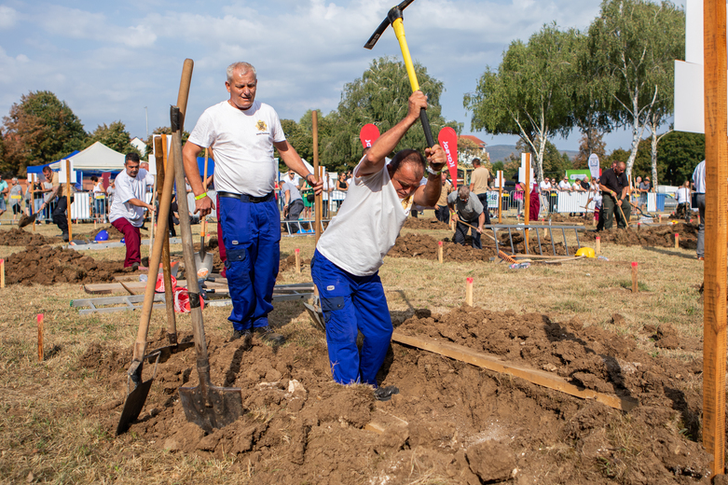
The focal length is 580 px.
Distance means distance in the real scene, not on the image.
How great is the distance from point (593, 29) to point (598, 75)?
9.77 ft

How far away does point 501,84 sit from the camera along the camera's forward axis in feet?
134

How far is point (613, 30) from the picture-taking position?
34.1 meters

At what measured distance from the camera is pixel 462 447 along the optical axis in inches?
122

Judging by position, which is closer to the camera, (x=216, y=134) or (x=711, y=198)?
(x=711, y=198)

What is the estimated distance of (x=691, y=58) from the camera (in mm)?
2427

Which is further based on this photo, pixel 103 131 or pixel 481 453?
pixel 103 131

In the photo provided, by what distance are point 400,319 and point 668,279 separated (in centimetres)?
458

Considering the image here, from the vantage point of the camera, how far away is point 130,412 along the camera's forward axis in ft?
10.7

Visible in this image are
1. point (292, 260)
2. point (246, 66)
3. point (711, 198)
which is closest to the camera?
point (711, 198)

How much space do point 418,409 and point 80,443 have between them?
185cm

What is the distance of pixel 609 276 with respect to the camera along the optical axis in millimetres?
8239

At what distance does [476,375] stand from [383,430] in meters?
0.97

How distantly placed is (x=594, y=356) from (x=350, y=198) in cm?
186

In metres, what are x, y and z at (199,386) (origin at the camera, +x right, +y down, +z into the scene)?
(-0.88, 0.77, 3.19)

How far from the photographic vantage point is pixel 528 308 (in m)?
6.31

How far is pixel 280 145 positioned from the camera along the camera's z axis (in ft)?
15.8

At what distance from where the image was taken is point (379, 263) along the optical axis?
380 cm

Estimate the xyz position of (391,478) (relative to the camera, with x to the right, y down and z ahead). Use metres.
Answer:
(0.13, 1.12, 2.76)

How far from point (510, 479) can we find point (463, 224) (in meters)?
8.58

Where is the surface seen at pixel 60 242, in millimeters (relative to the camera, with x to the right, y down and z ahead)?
(-7072, -24, 13911)

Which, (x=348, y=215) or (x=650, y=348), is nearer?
(x=348, y=215)

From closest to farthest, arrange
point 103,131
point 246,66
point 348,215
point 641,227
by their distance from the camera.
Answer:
point 348,215, point 246,66, point 641,227, point 103,131
